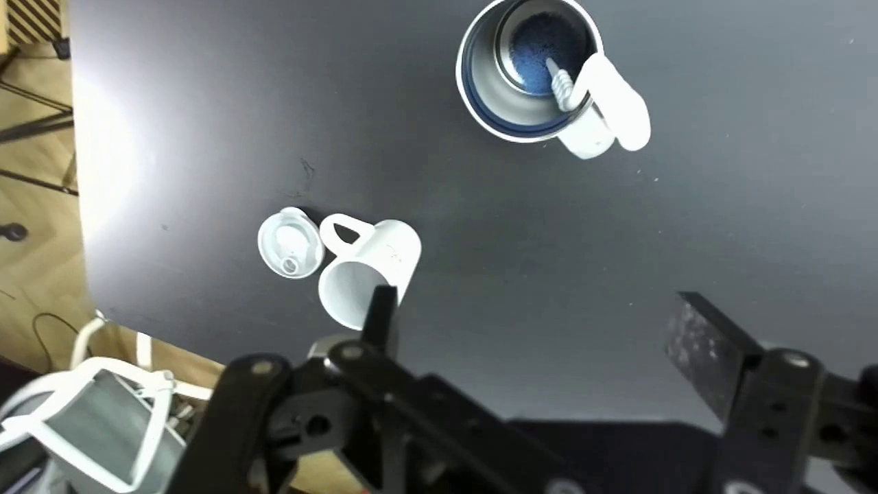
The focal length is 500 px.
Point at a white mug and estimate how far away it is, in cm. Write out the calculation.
Pixel: (376, 261)
Opposite edges: (324, 269), (410, 278)
Size in pixels = sqrt((410 - 324)**2 + (278 - 269)**2) = 86 px
True size ~ 9.1 cm
Distance from the camera = focal length * true size / size in pixels = 500 * 9.1 / 86 = 52.9 cm
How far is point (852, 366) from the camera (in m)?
0.567
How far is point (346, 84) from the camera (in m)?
0.549
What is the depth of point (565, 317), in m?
0.618
